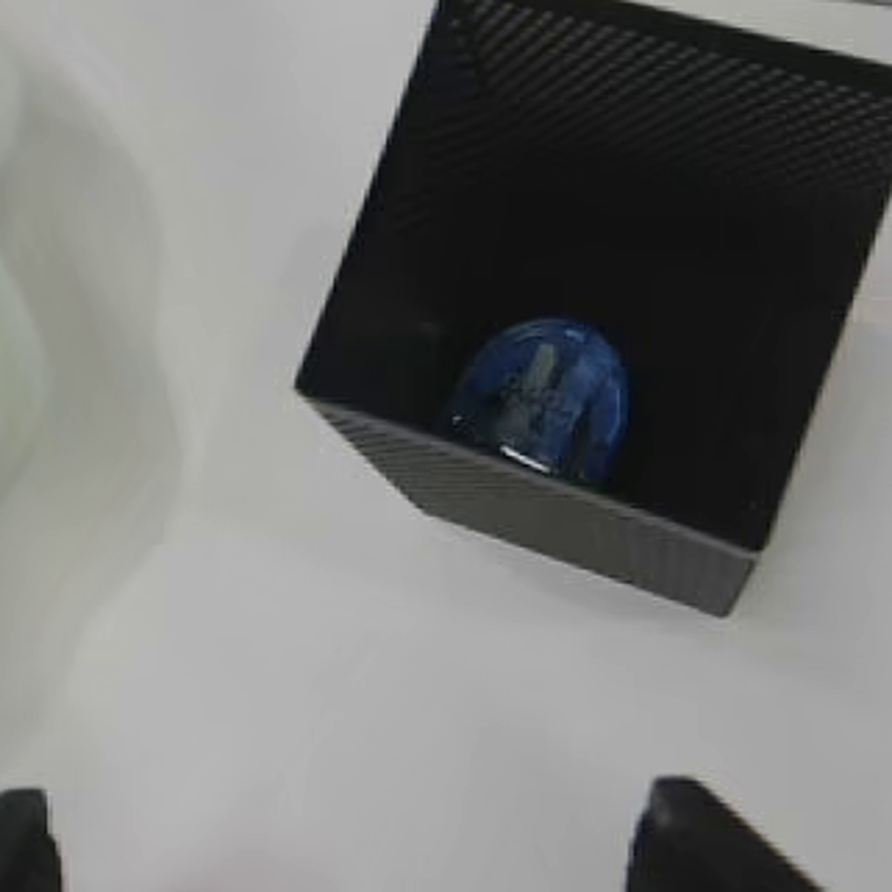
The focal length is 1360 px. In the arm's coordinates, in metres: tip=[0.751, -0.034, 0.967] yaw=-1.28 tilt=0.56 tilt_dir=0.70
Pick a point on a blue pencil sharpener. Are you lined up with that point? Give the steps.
Blue pencil sharpener: pixel (543, 395)
Going straight down, the gripper lands at: (519, 720)
Error right in the image ≈ 0.007 m
Error up in the image ≈ 0.067 m
Image right, in the arm's axes = (cos(yaw), sin(yaw)) = (cos(-1.28), sin(-1.28)) = (0.287, -0.958)
Image up, in the arm's axes = (-sin(yaw), cos(yaw)) = (0.958, 0.287)
Move = error right × image right + error up × image up = 0.007 × (0.287, -0.958) + 0.067 × (0.958, 0.287) = (0.066, 0.013) m
Target = tip + move = (0.751, -0.034) + (0.066, 0.013) = (0.817, -0.021) m
Distance to move = √(0.066² + 0.013²) = 0.067 m
Lined up (within 0.02 m)? 0.067 ≥ 0.02, so no
